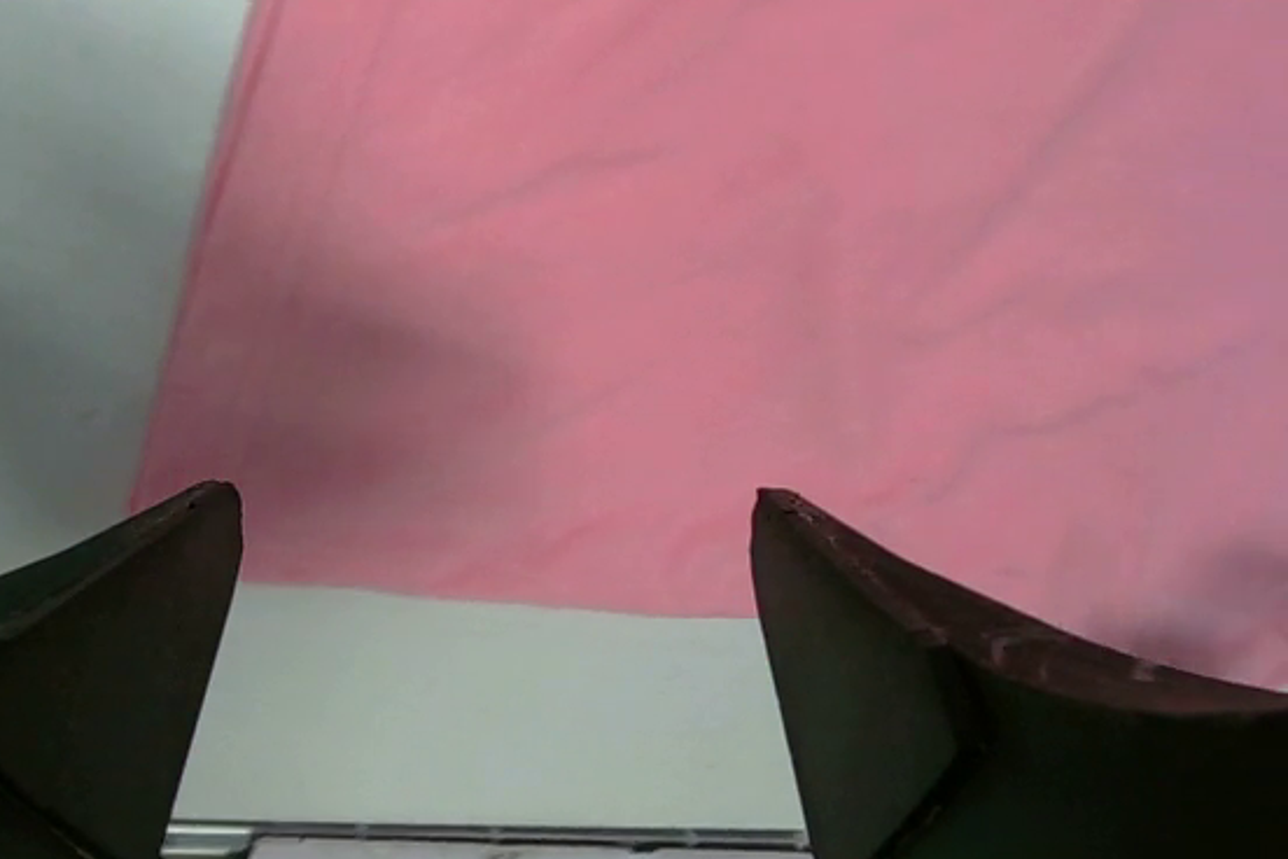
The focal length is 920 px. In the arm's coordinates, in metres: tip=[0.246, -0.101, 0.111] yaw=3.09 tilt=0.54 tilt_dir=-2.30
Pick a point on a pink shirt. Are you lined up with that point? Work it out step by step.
Pink shirt: pixel (775, 185)
Where the gripper would land: (368, 306)
Error right in the picture ≈ 0.112 m
Error up in the picture ≈ 0.023 m
Picture right, in the arm's axes = (cos(yaw), sin(yaw)) = (cos(3.09), sin(3.09)) = (-0.999, 0.052)
Picture up, in the arm's axes = (-sin(yaw), cos(yaw)) = (-0.052, -0.999)
Move = error right · picture right + error up · picture up = 0.112 · (-0.999, 0.052) + 0.023 · (-0.052, -0.999) = (-0.113, -0.017) m
Goal = tip + move = (0.246, -0.101) + (-0.113, -0.017) = (0.133, -0.118) m
Distance to move = √((-0.113)² + (-0.017)²) = 0.114 m
Lined up (within 0.02 m)? 0.114 ≥ 0.02, so no
